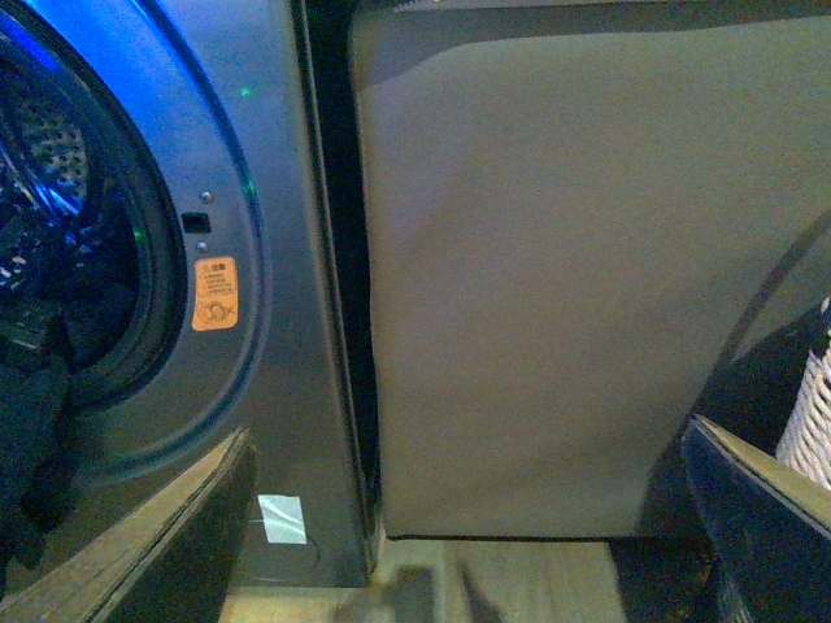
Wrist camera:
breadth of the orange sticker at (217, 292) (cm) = 3.4
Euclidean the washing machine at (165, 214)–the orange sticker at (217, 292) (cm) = 6.8
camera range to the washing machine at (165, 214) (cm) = 37.3
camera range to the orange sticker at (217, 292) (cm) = 40.3
